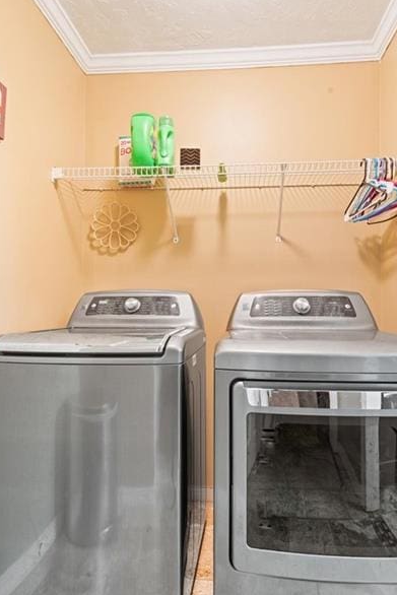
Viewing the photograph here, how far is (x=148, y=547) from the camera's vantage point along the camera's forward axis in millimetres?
1254

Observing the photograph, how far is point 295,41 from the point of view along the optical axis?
210cm

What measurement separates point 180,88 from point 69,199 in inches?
35.8

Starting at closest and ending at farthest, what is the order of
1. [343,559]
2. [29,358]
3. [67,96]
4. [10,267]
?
[343,559], [29,358], [10,267], [67,96]

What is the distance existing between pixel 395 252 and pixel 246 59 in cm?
136

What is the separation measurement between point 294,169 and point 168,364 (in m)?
1.43

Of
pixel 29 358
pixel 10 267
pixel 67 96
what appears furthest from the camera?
pixel 67 96

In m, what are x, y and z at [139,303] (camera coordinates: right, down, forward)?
(-0.28, 0.03, 1.93)

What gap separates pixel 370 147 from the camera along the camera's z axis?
2.14 metres

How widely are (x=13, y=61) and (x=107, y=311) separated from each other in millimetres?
1132

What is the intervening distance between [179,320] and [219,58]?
153 centimetres

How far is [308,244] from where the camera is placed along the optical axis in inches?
85.7

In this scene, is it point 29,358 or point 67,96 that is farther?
point 67,96

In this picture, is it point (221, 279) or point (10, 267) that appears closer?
point (10, 267)

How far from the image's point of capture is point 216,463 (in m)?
1.18

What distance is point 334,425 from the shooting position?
3.74ft

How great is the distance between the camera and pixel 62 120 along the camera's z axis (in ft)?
6.85

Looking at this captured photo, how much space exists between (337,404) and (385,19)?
1955mm

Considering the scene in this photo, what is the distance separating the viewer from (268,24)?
1987mm

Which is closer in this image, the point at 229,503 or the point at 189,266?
the point at 229,503

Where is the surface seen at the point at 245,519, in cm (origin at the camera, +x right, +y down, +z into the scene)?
(14, 65, 117)

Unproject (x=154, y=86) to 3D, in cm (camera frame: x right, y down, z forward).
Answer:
(-25, -124, 230)

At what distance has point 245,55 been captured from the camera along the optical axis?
7.19 feet
